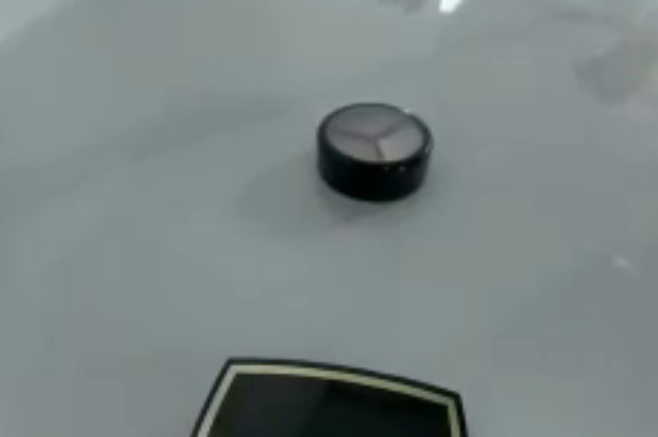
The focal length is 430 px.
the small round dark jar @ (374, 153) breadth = 4.6 cm
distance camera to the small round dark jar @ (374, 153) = 17.3 cm
